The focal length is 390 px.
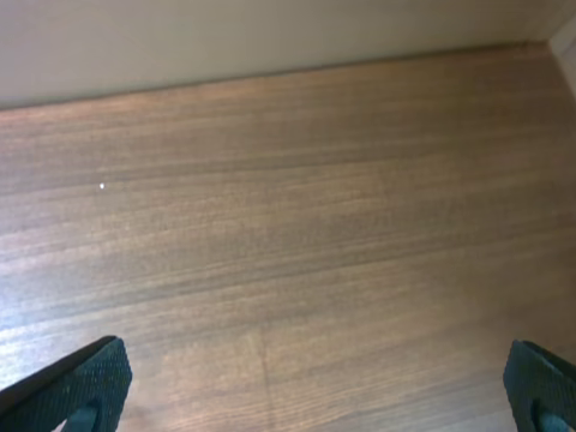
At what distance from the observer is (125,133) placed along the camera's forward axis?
44.0 cm

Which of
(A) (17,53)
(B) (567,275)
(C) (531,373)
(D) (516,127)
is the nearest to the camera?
(C) (531,373)

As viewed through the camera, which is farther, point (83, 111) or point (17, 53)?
point (83, 111)

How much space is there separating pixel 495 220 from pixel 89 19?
467 mm

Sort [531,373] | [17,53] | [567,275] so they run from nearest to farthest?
[531,373]
[17,53]
[567,275]

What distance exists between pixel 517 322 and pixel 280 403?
27.1 cm

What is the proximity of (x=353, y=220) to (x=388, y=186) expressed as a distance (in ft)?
0.199

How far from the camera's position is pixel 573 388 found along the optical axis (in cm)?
6.7

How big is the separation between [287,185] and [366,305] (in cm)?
15.6

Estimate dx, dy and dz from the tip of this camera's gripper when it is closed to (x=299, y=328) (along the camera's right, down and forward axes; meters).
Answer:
(0.005, 0.078, 0.298)

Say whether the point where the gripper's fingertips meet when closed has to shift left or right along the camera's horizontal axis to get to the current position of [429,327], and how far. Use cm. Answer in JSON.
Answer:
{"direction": "right", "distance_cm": 14.3}

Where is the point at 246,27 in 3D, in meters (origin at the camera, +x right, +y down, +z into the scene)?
(-0.042, -0.193, 0.400)

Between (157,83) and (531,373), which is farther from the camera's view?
(157,83)

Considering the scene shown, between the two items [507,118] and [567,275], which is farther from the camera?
[507,118]

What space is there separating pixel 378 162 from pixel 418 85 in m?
0.129

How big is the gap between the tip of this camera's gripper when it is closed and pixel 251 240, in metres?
0.324

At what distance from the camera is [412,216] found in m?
0.437

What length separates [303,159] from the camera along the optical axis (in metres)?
0.449

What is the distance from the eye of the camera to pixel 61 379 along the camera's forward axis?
0.074 meters

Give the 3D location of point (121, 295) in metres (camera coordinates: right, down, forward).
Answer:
(-0.161, 0.078, 0.391)

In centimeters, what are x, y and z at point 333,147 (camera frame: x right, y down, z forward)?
(5.4, -8.1, 45.6)

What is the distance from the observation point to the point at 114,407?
93 mm

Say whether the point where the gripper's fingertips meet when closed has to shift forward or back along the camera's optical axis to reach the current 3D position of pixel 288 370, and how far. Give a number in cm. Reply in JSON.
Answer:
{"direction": "forward", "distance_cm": 28.6}

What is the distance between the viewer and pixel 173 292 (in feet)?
1.295

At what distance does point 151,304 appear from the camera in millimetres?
390

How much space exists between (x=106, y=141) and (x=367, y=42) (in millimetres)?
320

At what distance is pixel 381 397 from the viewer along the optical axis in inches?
14.88
